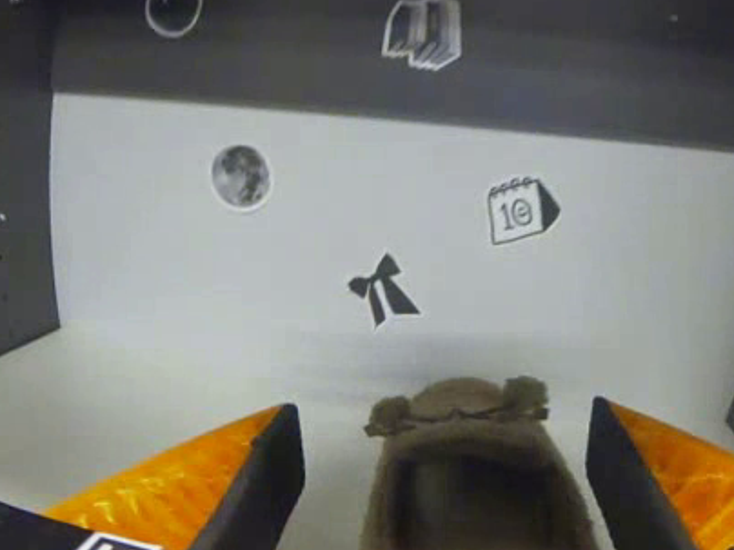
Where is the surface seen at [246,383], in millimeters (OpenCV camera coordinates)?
(-81, 84, 376)

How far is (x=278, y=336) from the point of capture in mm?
375

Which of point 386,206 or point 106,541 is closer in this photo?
point 106,541

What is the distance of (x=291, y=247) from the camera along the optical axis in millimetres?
353

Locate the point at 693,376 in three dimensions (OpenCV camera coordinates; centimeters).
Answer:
(20.5, 8.4, 33.0)

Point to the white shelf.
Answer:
(46, 414)

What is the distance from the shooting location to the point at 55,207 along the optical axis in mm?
381

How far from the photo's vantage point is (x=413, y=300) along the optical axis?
0.349 metres

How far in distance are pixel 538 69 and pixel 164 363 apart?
32.4 centimetres

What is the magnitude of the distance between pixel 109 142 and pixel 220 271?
123mm

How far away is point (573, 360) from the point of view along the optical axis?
0.342 metres

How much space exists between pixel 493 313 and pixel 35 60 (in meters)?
0.361

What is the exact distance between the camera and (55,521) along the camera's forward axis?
3.40 inches

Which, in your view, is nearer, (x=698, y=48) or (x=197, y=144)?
(x=698, y=48)

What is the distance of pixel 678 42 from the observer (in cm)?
26.5

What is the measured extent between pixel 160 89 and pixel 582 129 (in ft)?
0.848

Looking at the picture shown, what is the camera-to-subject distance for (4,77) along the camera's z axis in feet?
1.027

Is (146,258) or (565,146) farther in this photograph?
(146,258)
